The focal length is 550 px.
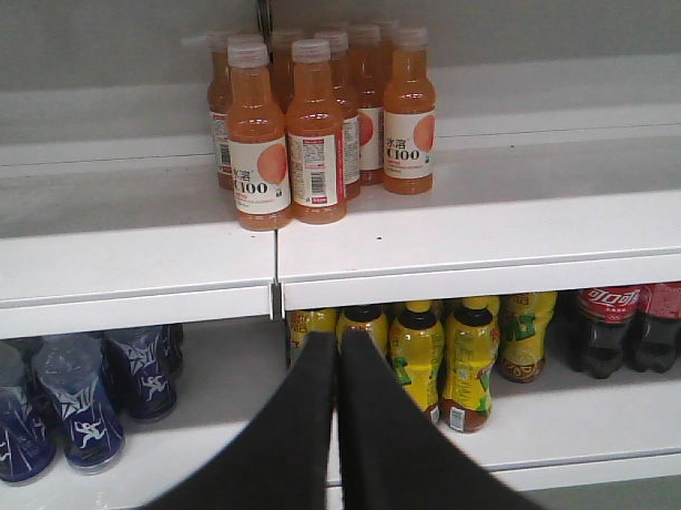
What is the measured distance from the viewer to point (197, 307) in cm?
52.5

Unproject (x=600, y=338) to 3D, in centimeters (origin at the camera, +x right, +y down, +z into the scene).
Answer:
(36.4, 11.7, 78.0)

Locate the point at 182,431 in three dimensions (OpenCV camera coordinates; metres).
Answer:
(-0.215, 0.241, 0.759)

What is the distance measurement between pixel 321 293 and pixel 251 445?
18.09 inches

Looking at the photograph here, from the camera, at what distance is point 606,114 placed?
2.771 feet

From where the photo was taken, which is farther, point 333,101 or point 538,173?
point 538,173

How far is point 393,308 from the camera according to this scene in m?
0.70

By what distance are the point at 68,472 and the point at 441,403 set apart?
48.1 centimetres

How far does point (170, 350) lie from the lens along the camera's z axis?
0.80 m

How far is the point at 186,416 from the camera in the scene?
78.3cm

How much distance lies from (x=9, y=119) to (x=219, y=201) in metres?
0.33

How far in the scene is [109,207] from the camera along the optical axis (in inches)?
27.07

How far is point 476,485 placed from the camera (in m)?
0.07

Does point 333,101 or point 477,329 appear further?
point 477,329

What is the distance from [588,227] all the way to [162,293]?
450mm

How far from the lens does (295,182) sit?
0.61 m

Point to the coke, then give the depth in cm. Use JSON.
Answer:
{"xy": [607, 330], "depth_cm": 77.2}

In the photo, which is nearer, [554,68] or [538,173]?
[538,173]
